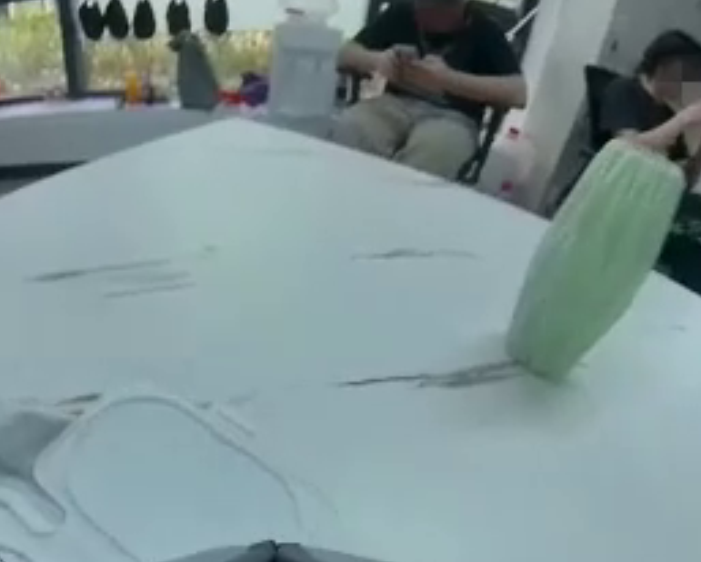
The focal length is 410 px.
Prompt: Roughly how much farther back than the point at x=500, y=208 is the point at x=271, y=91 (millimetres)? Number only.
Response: 1453

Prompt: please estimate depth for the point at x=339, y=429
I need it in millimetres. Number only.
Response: 183

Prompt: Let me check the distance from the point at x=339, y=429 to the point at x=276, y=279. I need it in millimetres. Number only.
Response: 121

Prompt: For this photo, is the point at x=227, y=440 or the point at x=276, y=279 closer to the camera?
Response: point at x=227, y=440

